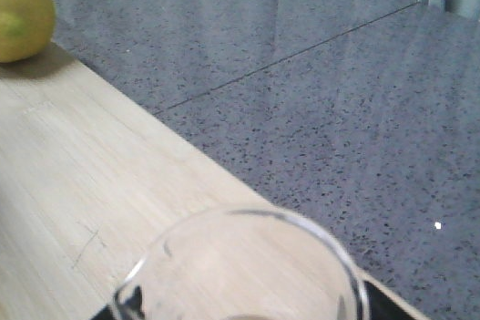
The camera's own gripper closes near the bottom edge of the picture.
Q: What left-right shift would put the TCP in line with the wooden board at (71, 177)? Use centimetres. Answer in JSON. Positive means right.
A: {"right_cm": -8.5}
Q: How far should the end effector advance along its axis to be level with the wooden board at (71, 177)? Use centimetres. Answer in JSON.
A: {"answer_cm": 10.5}
